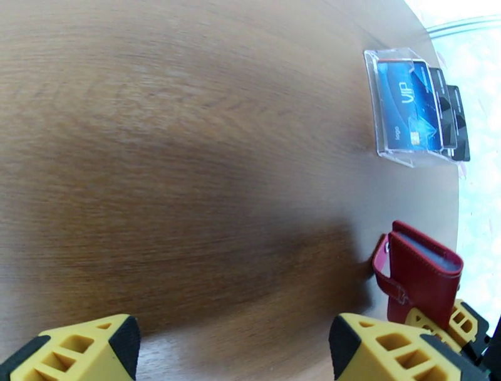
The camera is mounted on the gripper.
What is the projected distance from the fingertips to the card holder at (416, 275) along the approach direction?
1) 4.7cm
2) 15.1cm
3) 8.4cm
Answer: 1)
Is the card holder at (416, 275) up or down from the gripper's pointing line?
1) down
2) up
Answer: 1)
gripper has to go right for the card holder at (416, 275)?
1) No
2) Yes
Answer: 2)
